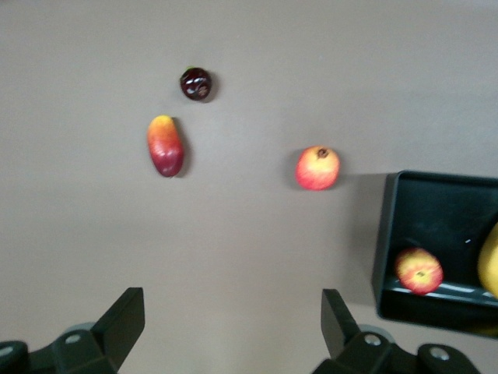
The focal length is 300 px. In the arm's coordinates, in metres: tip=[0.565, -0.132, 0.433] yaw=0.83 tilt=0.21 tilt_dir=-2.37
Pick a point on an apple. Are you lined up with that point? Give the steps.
Apple: pixel (419, 271)
Going straight down, the gripper lands at: (292, 204)
Gap right in the picture ≈ 0.213 m
Gap up in the picture ≈ -0.102 m
Picture right, in the arm's axes = (cos(yaw), sin(yaw)) = (cos(0.83), sin(0.83)) = (0.675, 0.738)
Picture up, in the arm's axes = (-sin(yaw), cos(yaw)) = (-0.738, 0.675)
Move = gap right × picture right + gap up × picture up = 0.213 × (0.675, 0.738) + (-0.102) × (-0.738, 0.675) = (0.219, 0.088) m
Target = tip + move = (0.565, -0.132) + (0.219, 0.088) = (0.784, -0.044) m
Length of the move = √(0.219² + 0.088²) = 0.236 m
Lined up (within 0.02 m)? 0.236 ≥ 0.02, so no
